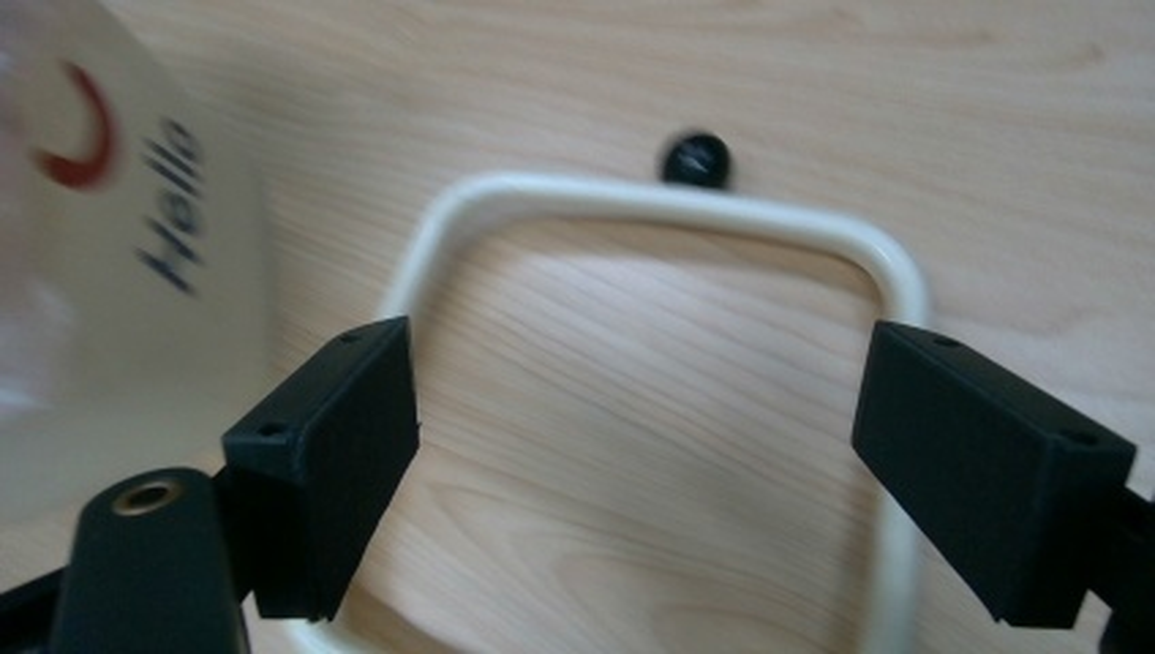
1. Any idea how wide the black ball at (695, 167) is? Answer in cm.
1.9 cm or so.
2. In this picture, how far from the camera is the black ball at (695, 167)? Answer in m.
It's roughly 0.191 m from the lens.
